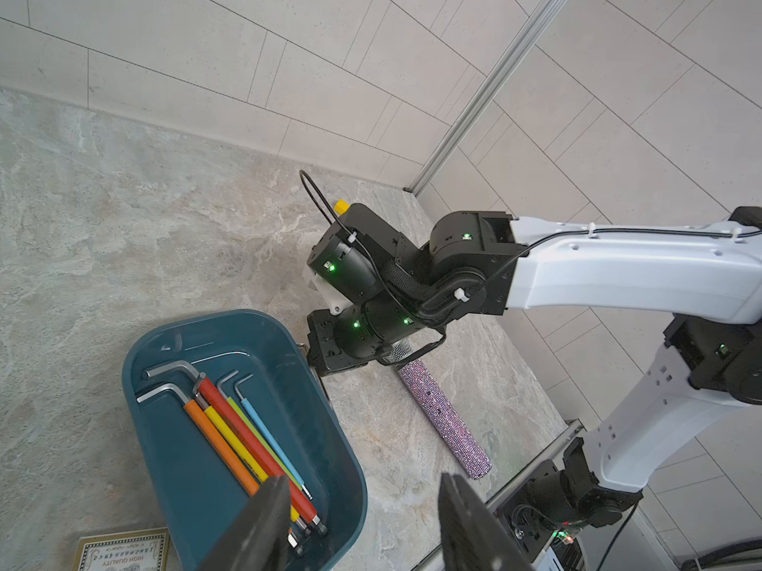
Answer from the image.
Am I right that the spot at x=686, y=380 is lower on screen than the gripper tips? No.
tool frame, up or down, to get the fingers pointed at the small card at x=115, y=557 The gripper should go down.
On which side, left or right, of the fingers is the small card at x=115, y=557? Left, no doubt.
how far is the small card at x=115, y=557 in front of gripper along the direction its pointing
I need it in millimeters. About 71 millimeters.
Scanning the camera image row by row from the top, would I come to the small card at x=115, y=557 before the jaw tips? No.
